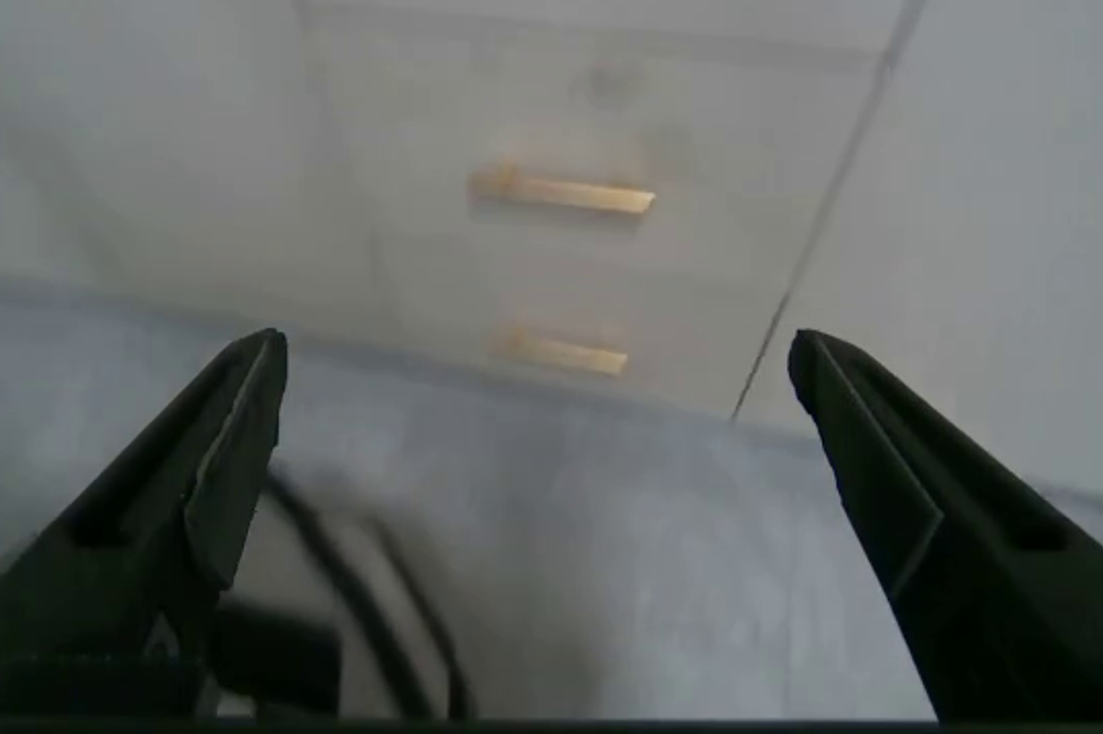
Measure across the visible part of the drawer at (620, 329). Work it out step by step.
Physical size: about 39.2 cm
Opposite edges: (391, 287), (754, 354)
Apparent size = sqrt((754 - 391)^2 + (354 - 287)^2) = 369 px
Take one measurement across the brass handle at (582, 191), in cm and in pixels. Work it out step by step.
Physical size: about 15.7 cm
Opposite edges: (470, 178), (653, 200)
Apparent size = sqrt((653 - 470)^2 + (200 - 178)^2) = 184 px
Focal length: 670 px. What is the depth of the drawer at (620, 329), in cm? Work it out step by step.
Depth = focal length * physical size / apparent size = 670 * 39.2 / 369 = 71.2 cm
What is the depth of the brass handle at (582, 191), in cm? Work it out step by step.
Depth = focal length * physical size / apparent size = 670 * 15.7 / 184 = 57.2 cm
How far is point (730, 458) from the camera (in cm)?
85.5
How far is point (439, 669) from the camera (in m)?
0.757
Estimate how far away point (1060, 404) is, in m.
0.644
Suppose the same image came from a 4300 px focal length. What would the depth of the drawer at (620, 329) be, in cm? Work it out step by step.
Depth = focal length * physical size / apparent size = 4300 * 39.2 / 369 = 456.8 cm
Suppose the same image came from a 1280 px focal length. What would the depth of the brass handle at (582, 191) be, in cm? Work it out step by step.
Depth = focal length * physical size / apparent size = 1280 * 15.7 / 184 = 109.2 cm
